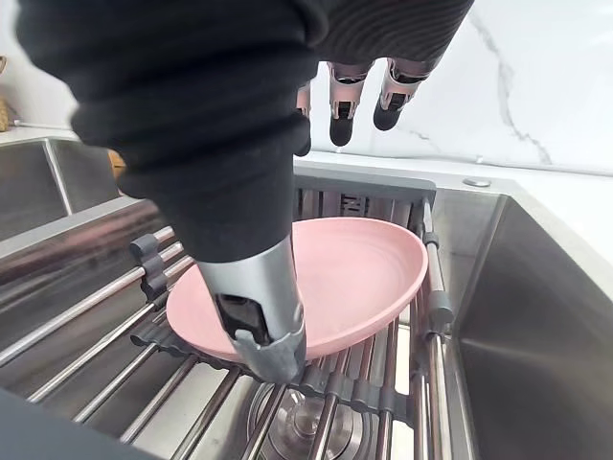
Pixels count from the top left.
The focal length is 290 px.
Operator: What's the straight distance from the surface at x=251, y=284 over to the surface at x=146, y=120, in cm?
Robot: 3.8 cm
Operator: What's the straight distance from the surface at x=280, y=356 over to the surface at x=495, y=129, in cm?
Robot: 41.0 cm
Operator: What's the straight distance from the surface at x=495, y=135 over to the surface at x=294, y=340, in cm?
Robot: 40.6 cm
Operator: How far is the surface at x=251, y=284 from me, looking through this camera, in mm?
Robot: 65 mm
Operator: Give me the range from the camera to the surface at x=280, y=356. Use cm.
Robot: 7.8 cm
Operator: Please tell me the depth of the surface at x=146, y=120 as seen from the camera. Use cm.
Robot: 4.6 cm
